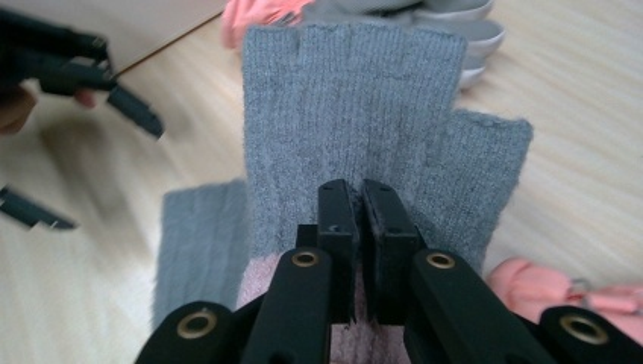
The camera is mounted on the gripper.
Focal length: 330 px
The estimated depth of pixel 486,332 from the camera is 4.9 centimetres.
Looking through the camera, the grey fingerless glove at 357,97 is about 12.2 centimetres away.
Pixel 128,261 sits 21.9 centimetres from the camera.
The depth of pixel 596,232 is 19.2 centimetres.
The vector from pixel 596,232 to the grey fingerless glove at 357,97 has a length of 17.5 centimetres.
